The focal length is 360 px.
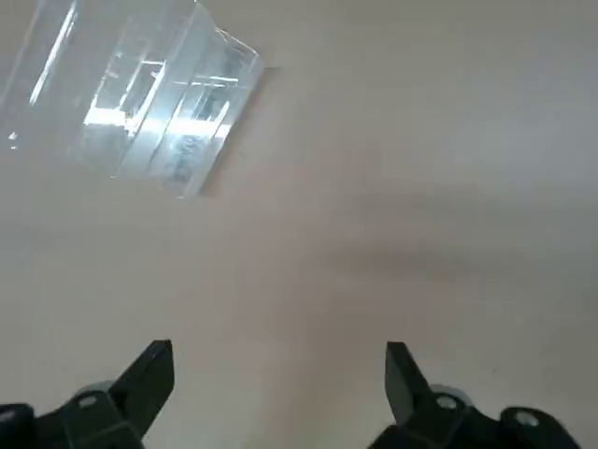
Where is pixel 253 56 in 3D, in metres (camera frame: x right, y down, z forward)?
(-0.073, -0.270, 0.563)

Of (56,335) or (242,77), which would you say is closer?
(242,77)

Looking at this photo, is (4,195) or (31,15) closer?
(31,15)

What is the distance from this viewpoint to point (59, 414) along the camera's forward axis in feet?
0.330

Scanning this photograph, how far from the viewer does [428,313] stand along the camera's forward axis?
0.630 m

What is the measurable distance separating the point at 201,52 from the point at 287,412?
25.04 inches

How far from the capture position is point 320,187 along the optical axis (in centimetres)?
59.9

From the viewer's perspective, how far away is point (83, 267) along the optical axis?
62.8 centimetres

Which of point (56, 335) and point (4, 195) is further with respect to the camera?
point (56, 335)

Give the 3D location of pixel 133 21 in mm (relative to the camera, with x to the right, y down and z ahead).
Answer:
(-258, -321, 553)

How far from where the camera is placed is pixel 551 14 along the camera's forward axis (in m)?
0.549

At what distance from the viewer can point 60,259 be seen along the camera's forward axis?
0.626 m

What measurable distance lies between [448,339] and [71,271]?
674 mm

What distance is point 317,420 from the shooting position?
668 millimetres

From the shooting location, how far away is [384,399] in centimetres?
65.7

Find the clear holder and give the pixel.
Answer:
(168, 104)

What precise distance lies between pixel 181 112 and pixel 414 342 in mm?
553

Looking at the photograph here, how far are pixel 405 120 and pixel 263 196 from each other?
262mm
